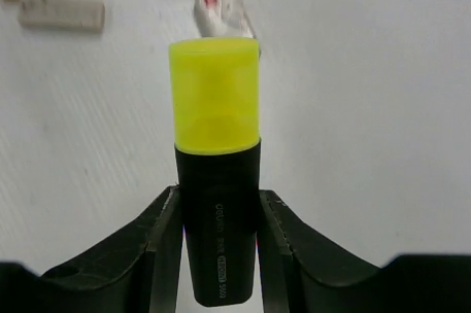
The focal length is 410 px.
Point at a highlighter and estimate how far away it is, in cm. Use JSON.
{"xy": [214, 70], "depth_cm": 11.1}
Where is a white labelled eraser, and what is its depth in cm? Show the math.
Location: (40, 10)
Opposite edges: (20, 9), (104, 15)
Apparent size = sqrt((104 - 20)^2 + (15 - 9)^2) = 84 px
Real size ≈ 5.4 cm
Depth = focal length * real size / apparent size = 410 * 5.4 / 84 = 26.4 cm
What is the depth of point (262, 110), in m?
0.285
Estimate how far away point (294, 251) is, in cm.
8.5
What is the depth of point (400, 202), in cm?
28.7
